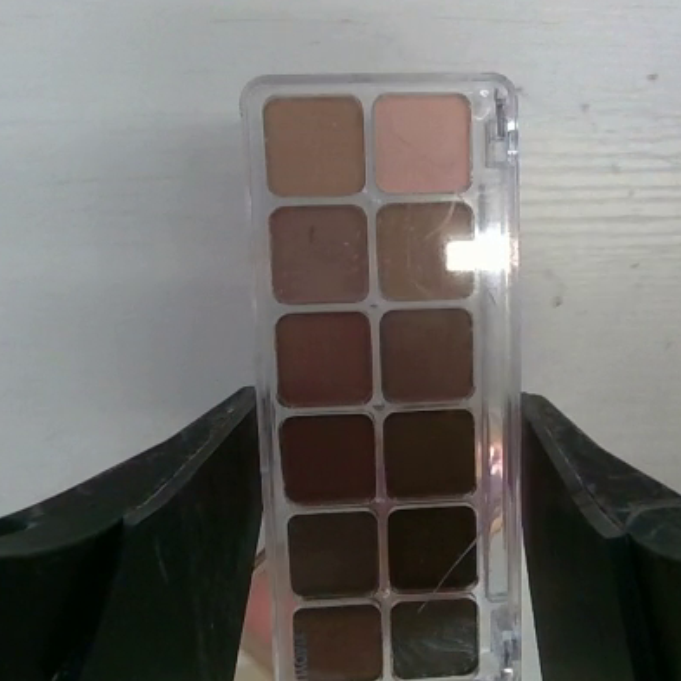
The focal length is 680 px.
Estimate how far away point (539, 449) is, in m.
0.12
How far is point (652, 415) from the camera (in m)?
0.20
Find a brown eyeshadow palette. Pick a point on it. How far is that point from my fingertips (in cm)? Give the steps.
Where the fingertips would meet: at (394, 407), depth ≈ 14.9 cm
Brown eyeshadow palette: at (383, 175), depth ≈ 13.2 cm
Ahead = object depth - fingertip depth = 13.2 - 14.9 = -1.7 cm
Right of the fingertips ≈ -0.1 cm
Down from the fingertips ≈ -4.7 cm
Distance = sqrt(ahead^2 + right^2 + down^2) = sqrt((-1.7)^2 + (-0.1)^2 + (-4.7)^2) = 5.0 cm
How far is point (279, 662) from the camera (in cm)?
14.4
